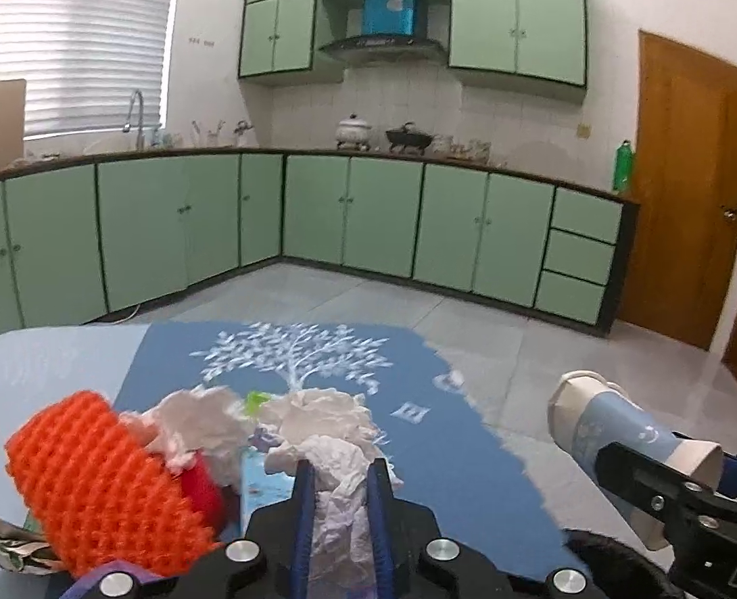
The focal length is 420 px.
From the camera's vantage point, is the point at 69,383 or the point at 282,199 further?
the point at 282,199

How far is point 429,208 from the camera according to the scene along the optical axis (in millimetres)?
2237

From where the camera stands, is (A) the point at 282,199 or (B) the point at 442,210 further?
(A) the point at 282,199

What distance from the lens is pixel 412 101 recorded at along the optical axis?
2.588 m

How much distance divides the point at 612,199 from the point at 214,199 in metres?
2.046

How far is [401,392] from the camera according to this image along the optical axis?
0.373 metres

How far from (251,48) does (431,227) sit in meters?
1.844

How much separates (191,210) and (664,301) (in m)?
2.849

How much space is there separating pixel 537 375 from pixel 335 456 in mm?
1555

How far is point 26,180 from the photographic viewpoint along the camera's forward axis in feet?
3.603

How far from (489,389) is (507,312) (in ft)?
2.989

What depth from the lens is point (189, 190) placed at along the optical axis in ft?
6.183

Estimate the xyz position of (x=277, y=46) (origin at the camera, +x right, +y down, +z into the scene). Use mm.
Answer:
(-577, -1770, 2425)

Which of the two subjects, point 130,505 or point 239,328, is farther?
point 239,328

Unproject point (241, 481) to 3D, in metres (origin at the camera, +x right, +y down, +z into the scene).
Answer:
(-0.068, 0.096, 0.198)

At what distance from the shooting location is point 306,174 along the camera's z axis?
98.46 inches

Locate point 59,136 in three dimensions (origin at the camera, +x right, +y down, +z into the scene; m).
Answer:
(-1.531, -0.918, 1.566)

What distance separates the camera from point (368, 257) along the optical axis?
248.0 cm

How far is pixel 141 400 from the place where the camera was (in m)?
0.318

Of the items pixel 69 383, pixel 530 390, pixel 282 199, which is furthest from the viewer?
pixel 282 199

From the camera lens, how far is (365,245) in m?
2.466

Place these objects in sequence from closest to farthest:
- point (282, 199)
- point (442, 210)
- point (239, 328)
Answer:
point (239, 328)
point (442, 210)
point (282, 199)

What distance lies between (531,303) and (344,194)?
4.069 ft
